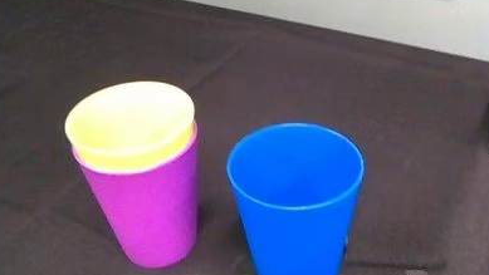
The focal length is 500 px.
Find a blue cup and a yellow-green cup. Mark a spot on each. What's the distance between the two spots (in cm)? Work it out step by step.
Blue cup: at (296, 173), depth ≈ 27.2 cm
Yellow-green cup: at (133, 126), depth ≈ 28.2 cm
Offset across the image ≈ 9.5 cm
Depth offset = 28.2 − 27.2 = 1.0 cm
Distance = √(offset across the image² + depth offset²) = √(9.5² + 1.0²) = 9.6 cm
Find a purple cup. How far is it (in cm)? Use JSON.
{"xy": [147, 205], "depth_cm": 24.8}
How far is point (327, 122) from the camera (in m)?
0.402
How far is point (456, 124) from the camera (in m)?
0.395
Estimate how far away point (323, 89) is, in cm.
44.4
